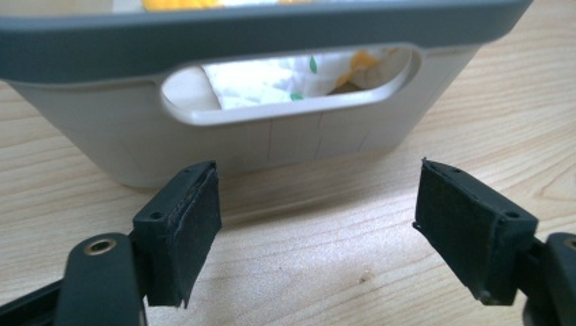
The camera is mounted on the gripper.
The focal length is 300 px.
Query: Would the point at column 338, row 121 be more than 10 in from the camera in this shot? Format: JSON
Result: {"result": false}
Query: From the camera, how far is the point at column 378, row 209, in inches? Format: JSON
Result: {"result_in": 5.8}
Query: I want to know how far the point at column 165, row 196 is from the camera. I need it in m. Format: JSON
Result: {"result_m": 0.075}
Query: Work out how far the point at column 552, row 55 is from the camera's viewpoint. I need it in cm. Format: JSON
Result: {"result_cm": 24.0}
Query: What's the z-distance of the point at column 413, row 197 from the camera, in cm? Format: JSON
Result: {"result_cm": 15.4}
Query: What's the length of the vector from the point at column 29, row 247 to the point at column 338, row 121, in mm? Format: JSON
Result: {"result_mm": 142}
